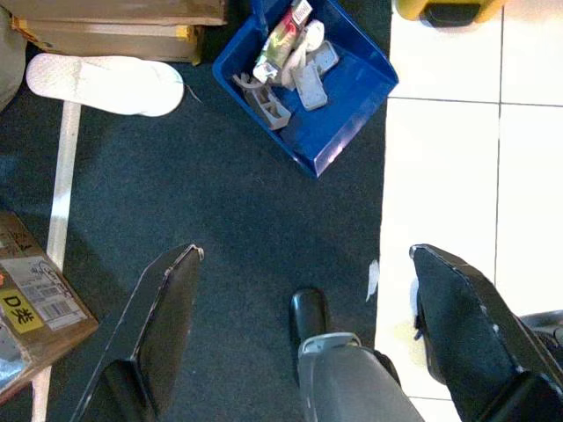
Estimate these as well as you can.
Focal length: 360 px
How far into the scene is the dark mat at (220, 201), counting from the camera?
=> 704 mm
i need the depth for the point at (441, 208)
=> 711 mm
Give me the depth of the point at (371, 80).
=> 714 mm
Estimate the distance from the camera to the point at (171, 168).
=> 708 mm
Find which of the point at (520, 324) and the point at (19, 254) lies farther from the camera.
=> the point at (19, 254)
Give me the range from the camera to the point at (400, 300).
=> 692 mm
